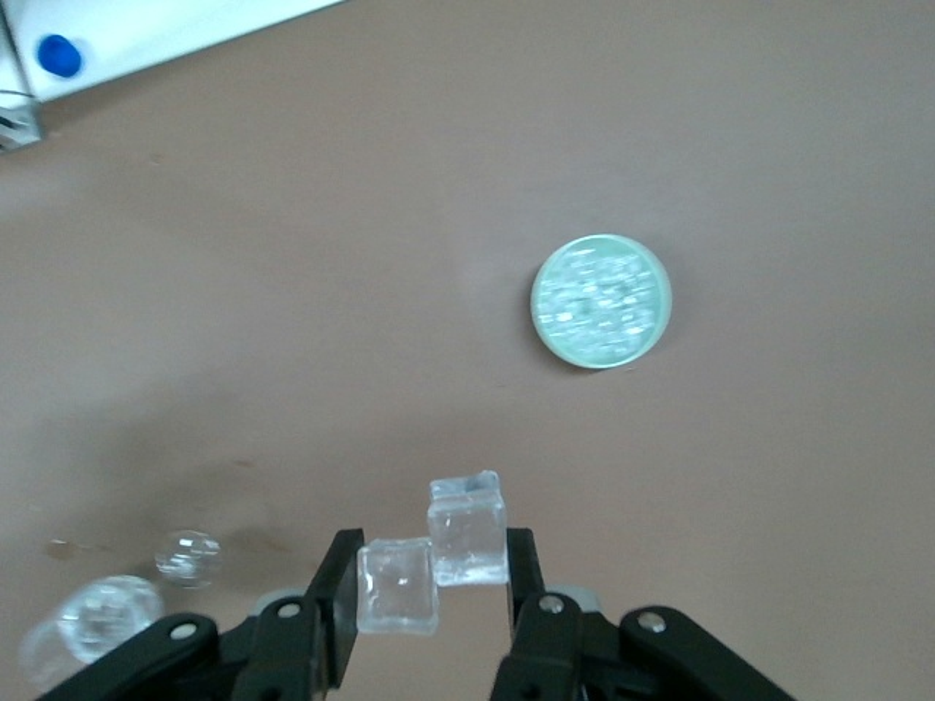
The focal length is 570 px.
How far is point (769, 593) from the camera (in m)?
0.634
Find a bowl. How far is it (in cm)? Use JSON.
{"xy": [602, 303], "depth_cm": 59.6}
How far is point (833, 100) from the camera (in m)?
0.603
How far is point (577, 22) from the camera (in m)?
0.608
